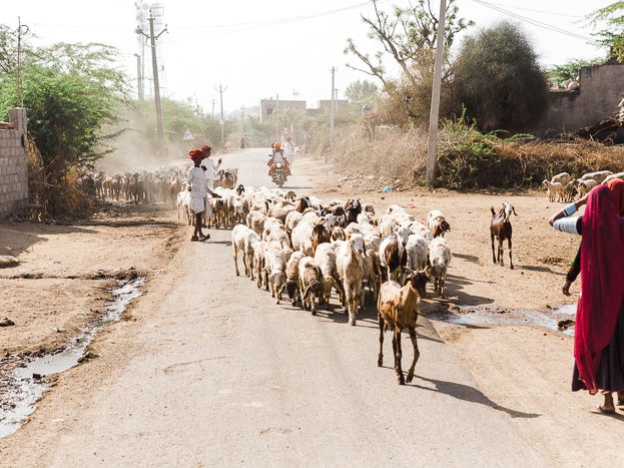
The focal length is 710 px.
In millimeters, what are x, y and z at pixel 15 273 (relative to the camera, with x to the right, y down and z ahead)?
(-4528, 597, 10809)

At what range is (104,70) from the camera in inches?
913

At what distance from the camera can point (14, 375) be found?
6.63 metres

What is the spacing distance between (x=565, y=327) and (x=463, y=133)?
16967 mm

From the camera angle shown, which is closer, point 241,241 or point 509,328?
point 509,328

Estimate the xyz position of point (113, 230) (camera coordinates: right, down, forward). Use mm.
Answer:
(-4439, -67, 15874)

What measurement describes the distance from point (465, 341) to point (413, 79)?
75.2ft

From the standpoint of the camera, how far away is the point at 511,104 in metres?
29.2

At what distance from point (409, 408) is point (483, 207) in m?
14.4

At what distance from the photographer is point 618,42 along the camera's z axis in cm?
1385

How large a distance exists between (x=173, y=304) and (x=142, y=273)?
2.39 metres

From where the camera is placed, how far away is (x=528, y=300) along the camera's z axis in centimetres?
945

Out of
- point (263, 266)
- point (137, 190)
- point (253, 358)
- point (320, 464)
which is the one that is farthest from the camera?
point (137, 190)

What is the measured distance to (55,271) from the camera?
11.1 meters

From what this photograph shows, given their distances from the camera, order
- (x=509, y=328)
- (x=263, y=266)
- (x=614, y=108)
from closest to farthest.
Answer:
(x=509, y=328)
(x=263, y=266)
(x=614, y=108)

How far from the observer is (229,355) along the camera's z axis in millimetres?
6954

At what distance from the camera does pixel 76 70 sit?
22.5 meters

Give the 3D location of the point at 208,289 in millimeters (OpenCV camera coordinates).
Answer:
(-1458, 779, 10042)

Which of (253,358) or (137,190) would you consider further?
(137,190)

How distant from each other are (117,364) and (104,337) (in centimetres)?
114

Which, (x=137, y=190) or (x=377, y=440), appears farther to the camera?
(x=137, y=190)

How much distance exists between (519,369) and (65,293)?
615cm

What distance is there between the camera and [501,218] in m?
11.4
